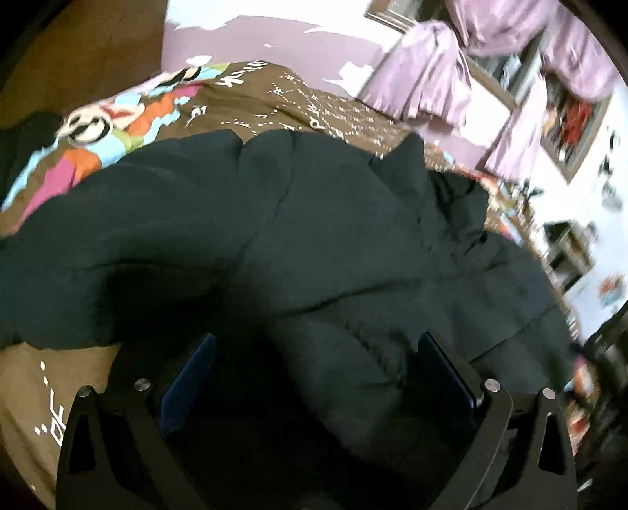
Query: Give the depth of the spot at pixel (212, 93) relative to the camera. Round it.
Result: 46 centimeters
Query: In this picture, how far from the camera is the spot at pixel (180, 124)? Round it.
Result: 38 centimeters
Query: For this image, determine the depth of the spot at pixel (294, 193). Round it.
Result: 17 centimeters
Query: Is the spot at pixel (421, 73) at a shallower depth than the spot at pixel (165, 215)? (yes/no)
Result: no
Query: More than 60 centimeters between the camera and the spot at pixel (175, 131)? (yes/no)
Result: no
